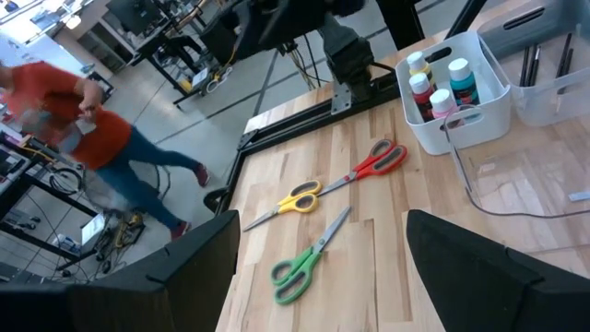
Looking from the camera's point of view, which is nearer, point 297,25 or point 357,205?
point 297,25

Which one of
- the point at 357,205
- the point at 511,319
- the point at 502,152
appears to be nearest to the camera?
the point at 511,319

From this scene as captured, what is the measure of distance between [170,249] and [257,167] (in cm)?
69.5

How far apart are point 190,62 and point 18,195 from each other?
283.3 centimetres

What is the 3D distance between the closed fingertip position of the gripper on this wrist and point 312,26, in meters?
0.28

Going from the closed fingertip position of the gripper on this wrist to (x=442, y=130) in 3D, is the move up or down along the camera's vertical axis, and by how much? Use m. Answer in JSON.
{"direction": "up", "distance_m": 0.075}

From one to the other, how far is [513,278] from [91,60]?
658.0 cm

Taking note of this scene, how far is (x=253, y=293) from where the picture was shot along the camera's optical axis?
0.51 metres

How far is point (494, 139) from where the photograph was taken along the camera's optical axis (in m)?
0.44

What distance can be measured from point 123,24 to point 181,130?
141.3 centimetres

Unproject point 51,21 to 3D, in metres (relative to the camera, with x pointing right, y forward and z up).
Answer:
(-3.985, 4.774, 2.373)

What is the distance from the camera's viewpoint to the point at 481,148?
44.8 cm

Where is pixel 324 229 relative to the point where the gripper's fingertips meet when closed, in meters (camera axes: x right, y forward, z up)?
(0.037, 0.407, -0.086)

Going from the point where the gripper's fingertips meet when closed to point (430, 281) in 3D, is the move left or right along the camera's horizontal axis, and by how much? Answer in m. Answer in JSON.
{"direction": "right", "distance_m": 0.031}

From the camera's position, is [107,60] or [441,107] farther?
[107,60]

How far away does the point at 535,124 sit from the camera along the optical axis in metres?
0.42

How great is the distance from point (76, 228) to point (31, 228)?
506 millimetres

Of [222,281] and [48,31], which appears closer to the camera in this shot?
[222,281]

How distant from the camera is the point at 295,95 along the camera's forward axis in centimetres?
288.5

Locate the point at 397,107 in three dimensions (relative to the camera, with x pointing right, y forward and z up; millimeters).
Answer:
(205, 611, 125)

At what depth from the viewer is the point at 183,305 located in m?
0.07

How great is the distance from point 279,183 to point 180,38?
14.193 feet

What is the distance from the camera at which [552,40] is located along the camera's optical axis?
1.616 feet

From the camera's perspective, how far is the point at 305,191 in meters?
0.60

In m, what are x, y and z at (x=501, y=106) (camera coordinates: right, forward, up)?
(0.273, 0.396, 0.083)

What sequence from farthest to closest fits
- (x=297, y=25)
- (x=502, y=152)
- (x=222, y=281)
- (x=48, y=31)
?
1. (x=48, y=31)
2. (x=502, y=152)
3. (x=297, y=25)
4. (x=222, y=281)

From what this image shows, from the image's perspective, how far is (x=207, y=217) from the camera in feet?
7.78
